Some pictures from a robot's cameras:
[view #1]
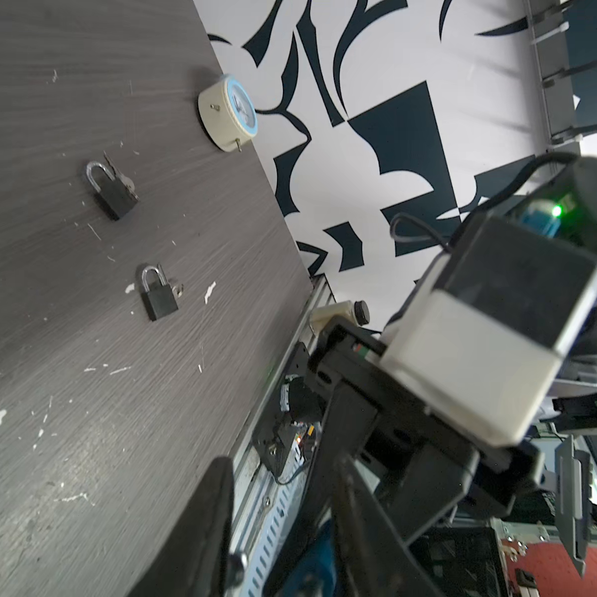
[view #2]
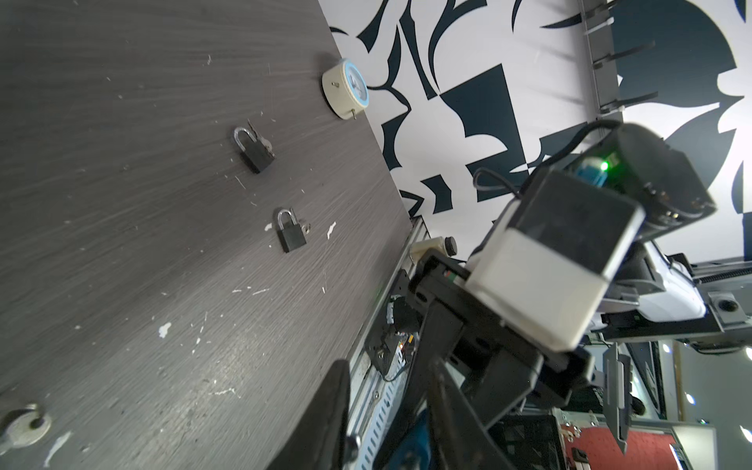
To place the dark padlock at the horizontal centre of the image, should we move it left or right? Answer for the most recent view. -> right
